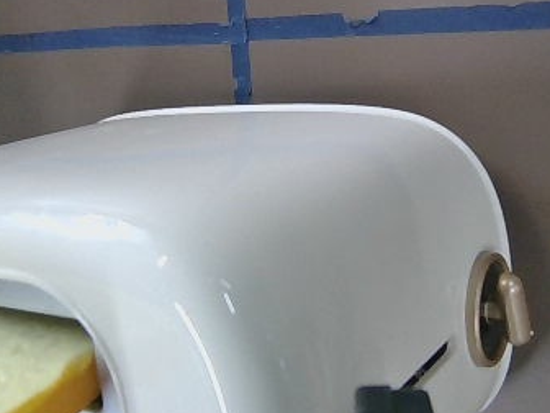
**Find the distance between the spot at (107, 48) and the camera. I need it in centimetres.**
39.0 centimetres

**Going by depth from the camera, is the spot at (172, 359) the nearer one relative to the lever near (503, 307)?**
Yes

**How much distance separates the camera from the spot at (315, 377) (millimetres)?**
182 millimetres

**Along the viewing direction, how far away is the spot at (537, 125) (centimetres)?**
27.7 centimetres

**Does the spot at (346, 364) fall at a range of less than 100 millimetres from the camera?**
No

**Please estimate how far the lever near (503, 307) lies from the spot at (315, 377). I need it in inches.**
3.8 inches

